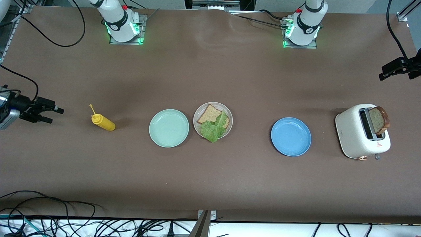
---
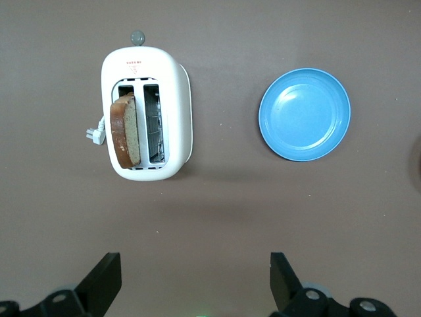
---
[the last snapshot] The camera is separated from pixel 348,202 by 60.8 cm.
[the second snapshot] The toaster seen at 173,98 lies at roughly 41.6 cm from the camera.
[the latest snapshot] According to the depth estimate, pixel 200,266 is 64.7 cm from the camera.
